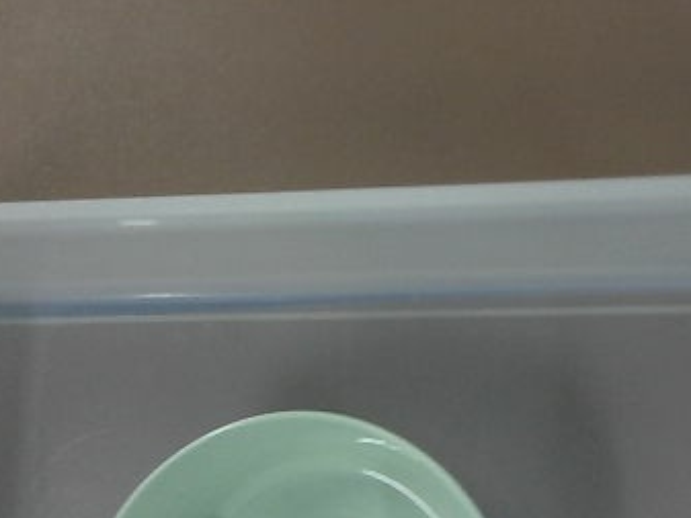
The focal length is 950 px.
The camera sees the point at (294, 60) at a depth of 33.1 cm.
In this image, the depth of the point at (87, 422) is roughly 32.1 cm.
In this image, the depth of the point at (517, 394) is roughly 29.5 cm.
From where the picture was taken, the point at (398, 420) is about 30.2 cm away.
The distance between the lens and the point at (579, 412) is 29.0 cm.
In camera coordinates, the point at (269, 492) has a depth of 30.5 cm.
